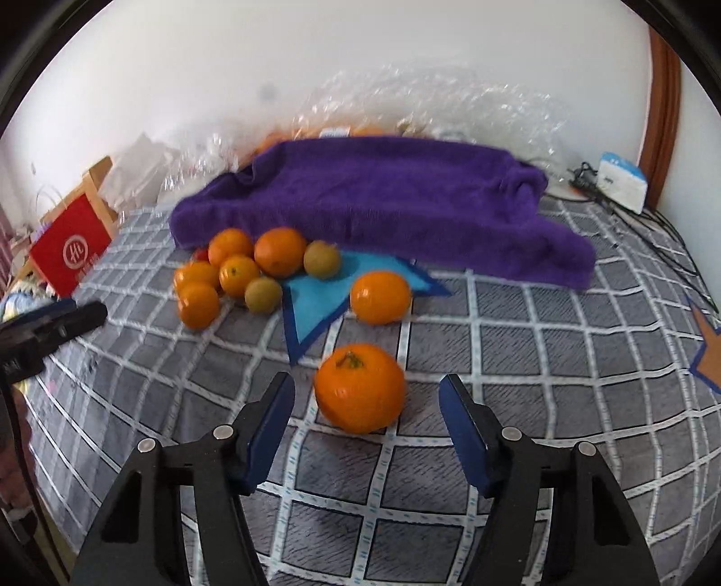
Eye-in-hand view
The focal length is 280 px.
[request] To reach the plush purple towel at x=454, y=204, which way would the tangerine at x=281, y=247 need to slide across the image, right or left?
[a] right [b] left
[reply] a
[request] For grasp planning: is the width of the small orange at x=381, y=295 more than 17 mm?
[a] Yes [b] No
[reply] a
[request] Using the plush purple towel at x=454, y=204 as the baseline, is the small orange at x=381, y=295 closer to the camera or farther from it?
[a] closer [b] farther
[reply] a
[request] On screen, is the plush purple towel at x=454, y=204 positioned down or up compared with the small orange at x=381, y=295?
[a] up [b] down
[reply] a
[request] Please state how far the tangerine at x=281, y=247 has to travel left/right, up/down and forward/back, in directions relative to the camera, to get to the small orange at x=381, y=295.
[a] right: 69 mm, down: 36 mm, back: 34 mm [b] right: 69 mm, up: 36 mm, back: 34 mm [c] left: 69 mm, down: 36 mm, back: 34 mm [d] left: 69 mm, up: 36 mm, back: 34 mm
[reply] a
